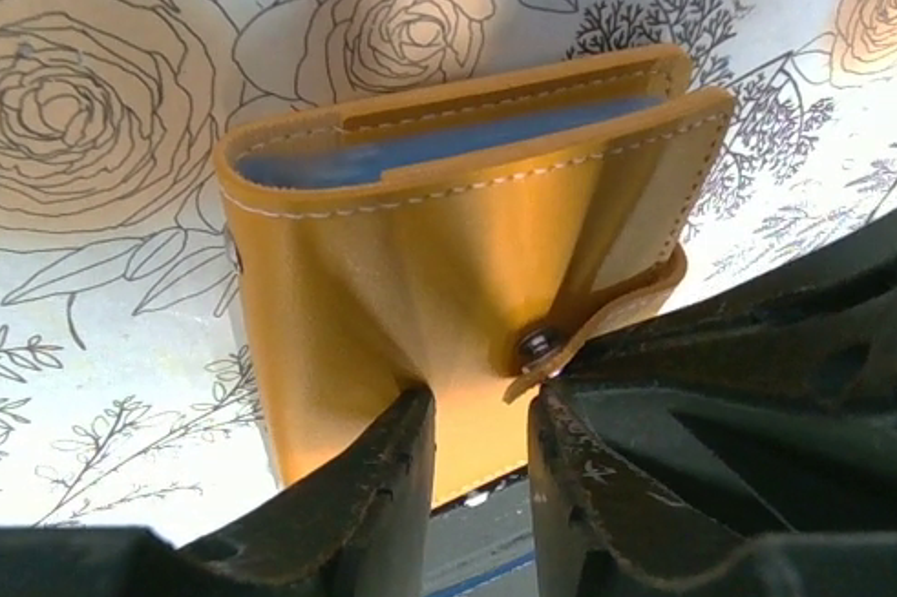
<question>How far is the card holder seen at x=437, y=230 from my fingertips in cm? Reply in plain English.</question>
<answer>The card holder seen at x=437, y=230 lies roughly 5.0cm from the fingertips.</answer>
